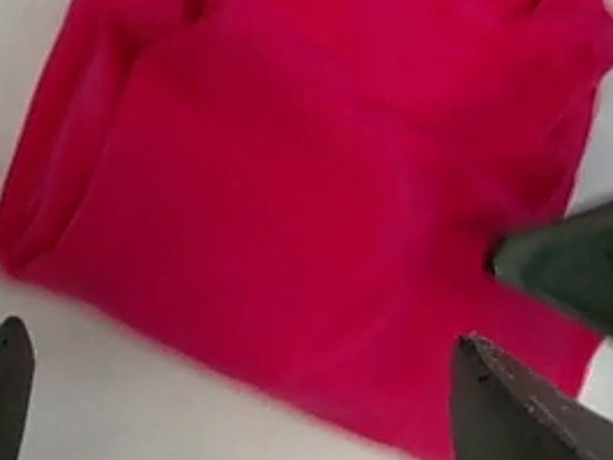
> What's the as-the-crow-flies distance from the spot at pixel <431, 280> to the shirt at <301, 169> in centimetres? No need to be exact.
8
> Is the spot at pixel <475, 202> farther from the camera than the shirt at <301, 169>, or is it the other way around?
spot at pixel <475, 202>
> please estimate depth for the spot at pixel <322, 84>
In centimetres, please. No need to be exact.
29
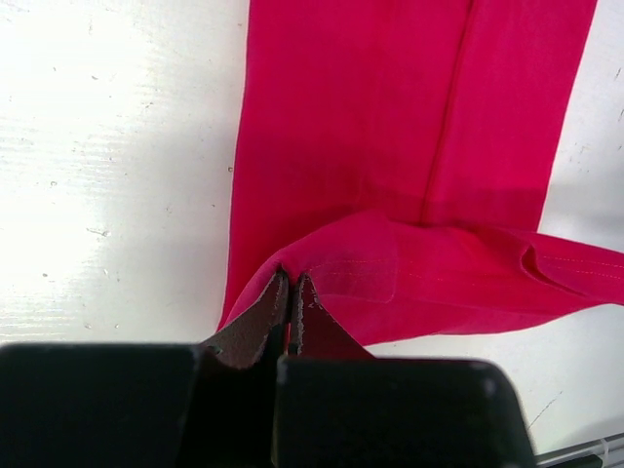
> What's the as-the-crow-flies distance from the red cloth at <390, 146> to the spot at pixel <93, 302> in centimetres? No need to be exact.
20
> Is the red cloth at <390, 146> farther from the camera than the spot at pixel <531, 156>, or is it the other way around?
spot at pixel <531, 156>
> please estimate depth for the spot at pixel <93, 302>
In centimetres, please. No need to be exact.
21
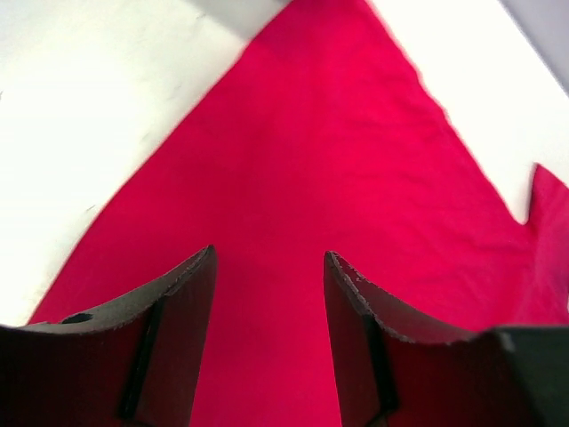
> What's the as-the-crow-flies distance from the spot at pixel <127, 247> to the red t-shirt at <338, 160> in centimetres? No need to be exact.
19
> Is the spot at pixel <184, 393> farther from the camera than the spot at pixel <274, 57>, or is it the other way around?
spot at pixel <274, 57>
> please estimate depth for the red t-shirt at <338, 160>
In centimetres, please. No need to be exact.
32
